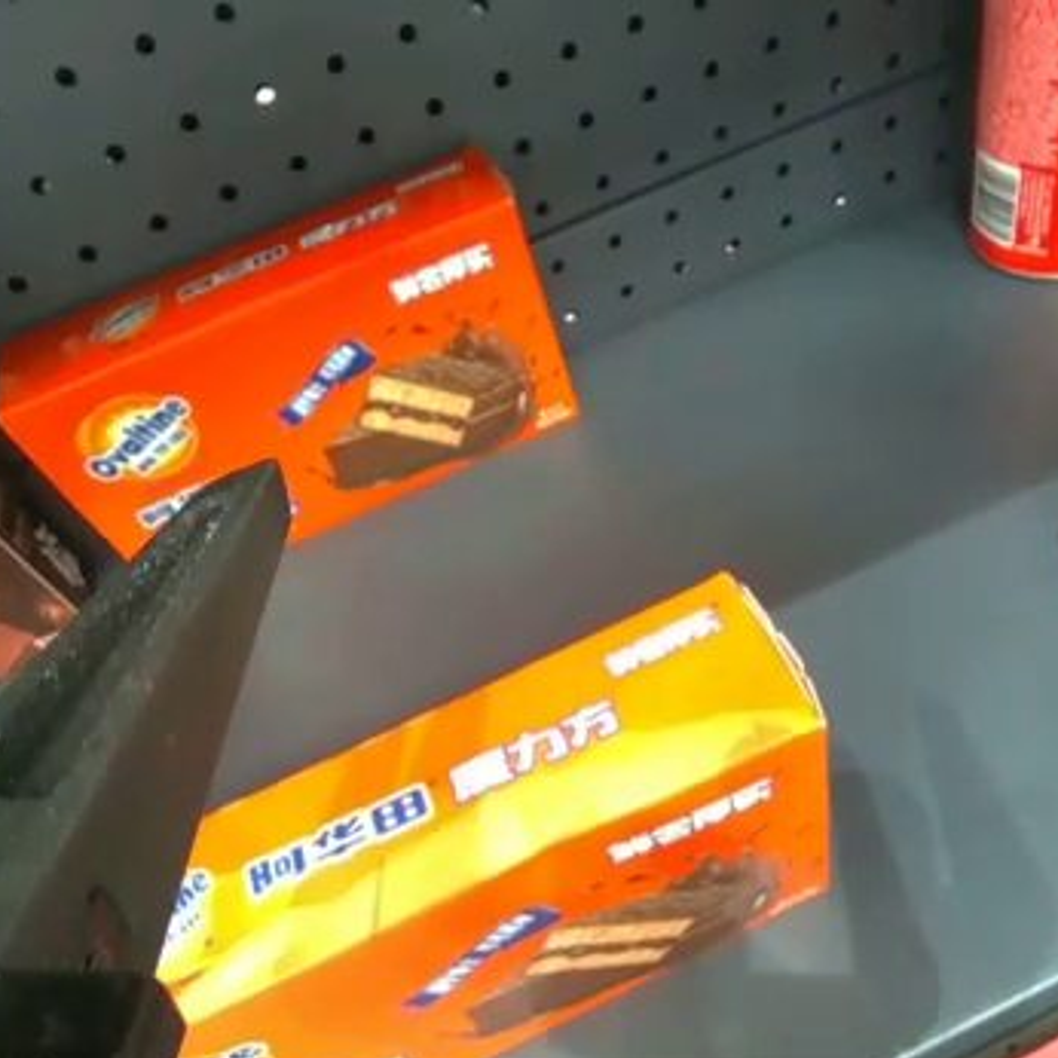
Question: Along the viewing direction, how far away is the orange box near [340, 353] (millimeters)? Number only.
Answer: 338

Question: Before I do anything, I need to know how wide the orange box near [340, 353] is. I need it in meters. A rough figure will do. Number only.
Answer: 0.10

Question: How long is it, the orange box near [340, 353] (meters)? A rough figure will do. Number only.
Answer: 0.17

